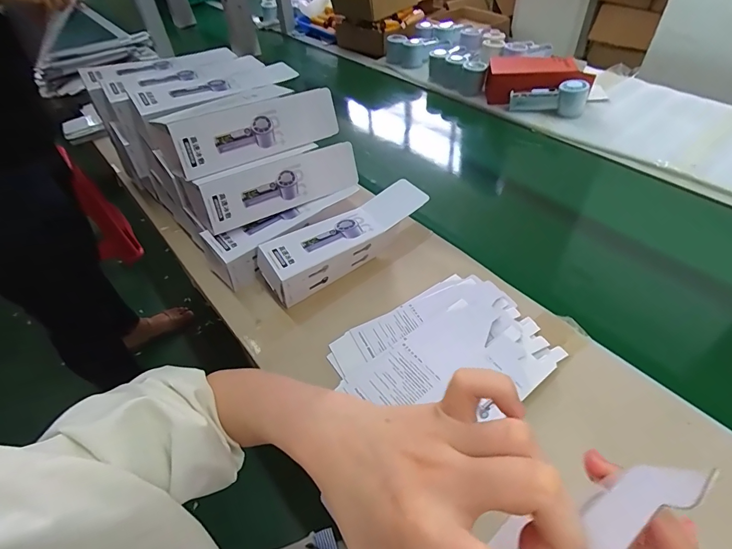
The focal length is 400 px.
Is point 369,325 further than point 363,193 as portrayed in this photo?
No

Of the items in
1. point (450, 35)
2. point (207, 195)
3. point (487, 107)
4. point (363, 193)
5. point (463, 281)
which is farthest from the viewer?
point (450, 35)

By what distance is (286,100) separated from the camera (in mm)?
583

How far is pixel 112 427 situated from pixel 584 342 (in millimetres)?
501

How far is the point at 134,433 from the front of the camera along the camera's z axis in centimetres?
27.7

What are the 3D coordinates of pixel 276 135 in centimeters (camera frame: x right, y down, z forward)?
(-12.9, -20.0, 58.1)

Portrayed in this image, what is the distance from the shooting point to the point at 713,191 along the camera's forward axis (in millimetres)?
712

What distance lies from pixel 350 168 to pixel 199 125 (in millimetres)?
230

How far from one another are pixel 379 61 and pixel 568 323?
1012mm

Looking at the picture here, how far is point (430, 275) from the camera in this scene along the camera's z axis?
0.59 m

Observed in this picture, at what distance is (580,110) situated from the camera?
887 mm

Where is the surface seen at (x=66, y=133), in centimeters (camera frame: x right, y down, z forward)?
(-70.2, -33.1, 94.5)

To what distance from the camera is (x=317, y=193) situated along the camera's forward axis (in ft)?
2.06

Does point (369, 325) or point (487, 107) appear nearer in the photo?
point (369, 325)

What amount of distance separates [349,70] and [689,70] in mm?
1024

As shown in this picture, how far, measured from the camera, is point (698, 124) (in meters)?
0.85

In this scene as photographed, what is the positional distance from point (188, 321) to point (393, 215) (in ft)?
3.92

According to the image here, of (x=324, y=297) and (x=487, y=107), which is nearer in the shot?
(x=324, y=297)

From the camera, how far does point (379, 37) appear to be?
1.22 metres

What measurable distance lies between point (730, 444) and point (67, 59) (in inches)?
63.14

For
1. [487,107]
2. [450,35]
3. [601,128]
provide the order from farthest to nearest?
[450,35]
[487,107]
[601,128]

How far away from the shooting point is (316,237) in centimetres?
55.8

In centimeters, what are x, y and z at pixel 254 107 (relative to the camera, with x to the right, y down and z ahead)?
(-15.3, -23.0, 55.5)
